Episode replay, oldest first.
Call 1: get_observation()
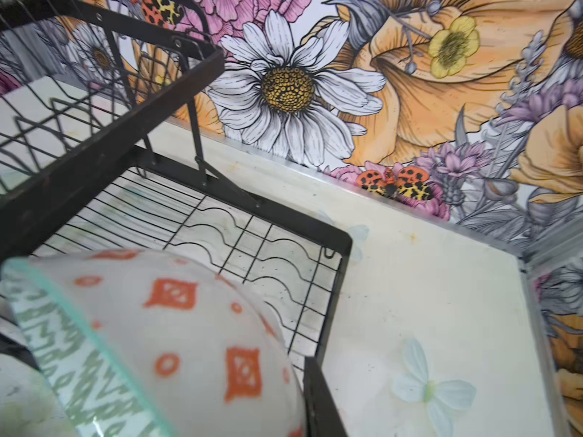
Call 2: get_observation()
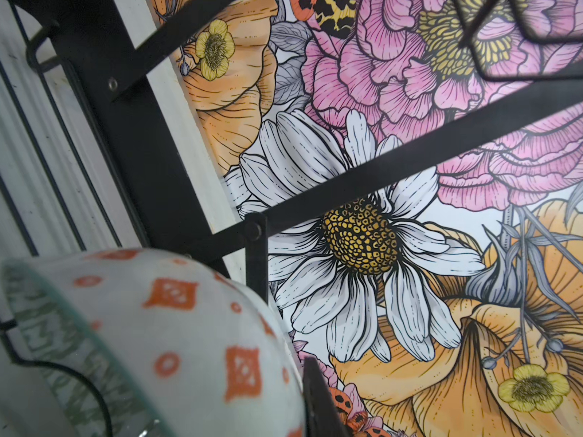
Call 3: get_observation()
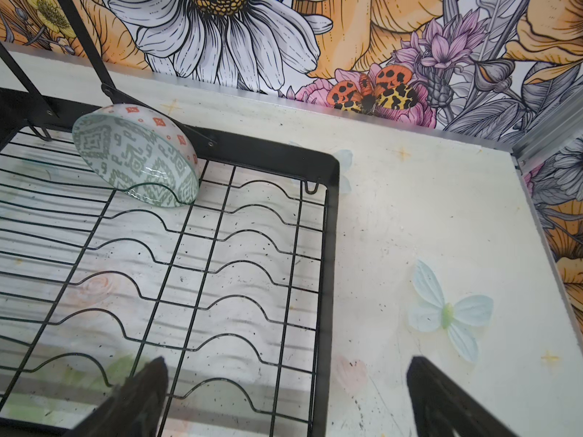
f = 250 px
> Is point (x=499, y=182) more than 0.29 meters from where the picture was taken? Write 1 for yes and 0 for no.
1
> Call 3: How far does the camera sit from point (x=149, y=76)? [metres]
0.443 meters.
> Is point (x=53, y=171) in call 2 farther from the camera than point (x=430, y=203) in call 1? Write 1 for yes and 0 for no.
0
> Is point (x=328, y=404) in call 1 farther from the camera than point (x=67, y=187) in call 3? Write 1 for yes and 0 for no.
0
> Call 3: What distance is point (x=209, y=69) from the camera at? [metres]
0.438 meters.
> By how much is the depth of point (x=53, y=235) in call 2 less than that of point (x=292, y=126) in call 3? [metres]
0.288 meters.
